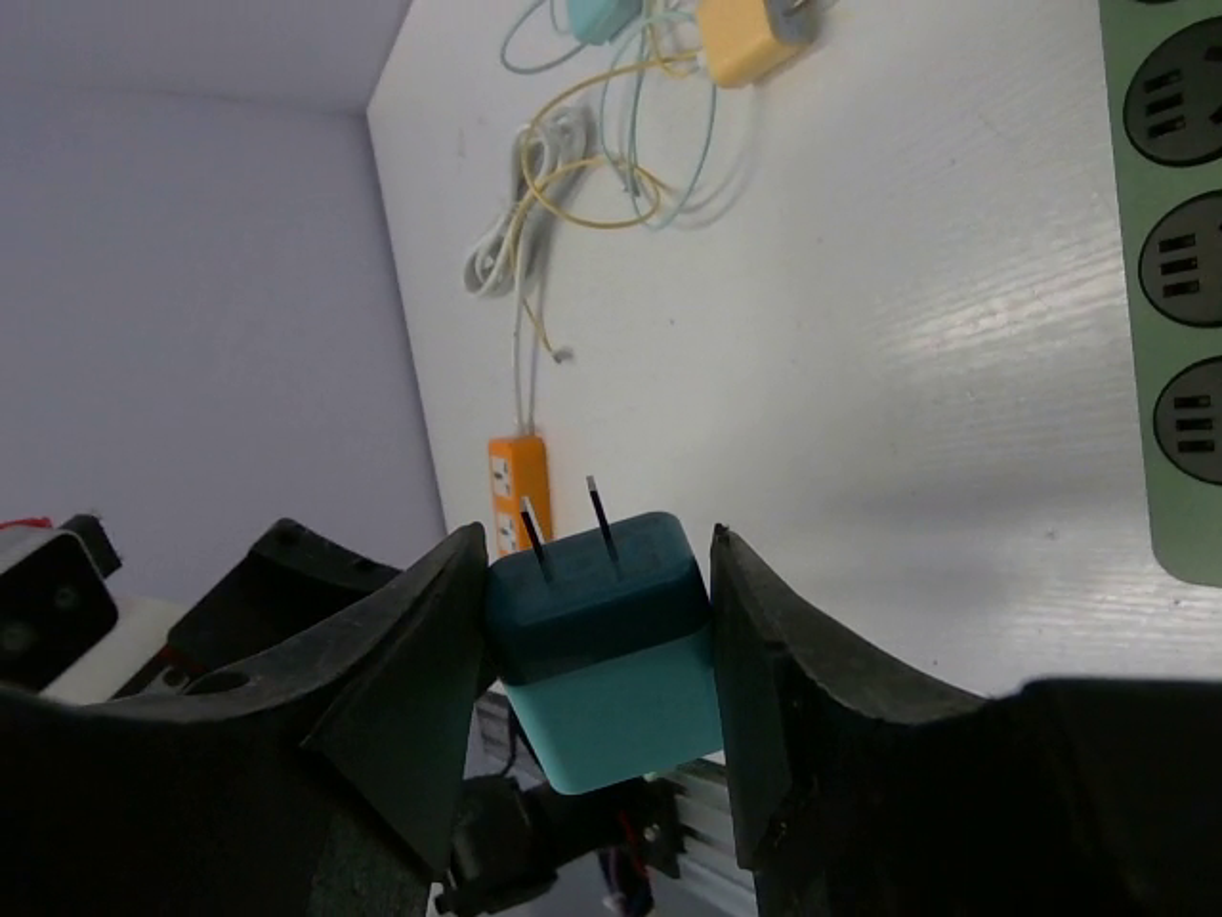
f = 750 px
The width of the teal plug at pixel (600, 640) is 1.5 in.
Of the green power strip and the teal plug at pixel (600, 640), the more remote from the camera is the green power strip.
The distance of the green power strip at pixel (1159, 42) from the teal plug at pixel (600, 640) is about 8.8 in.
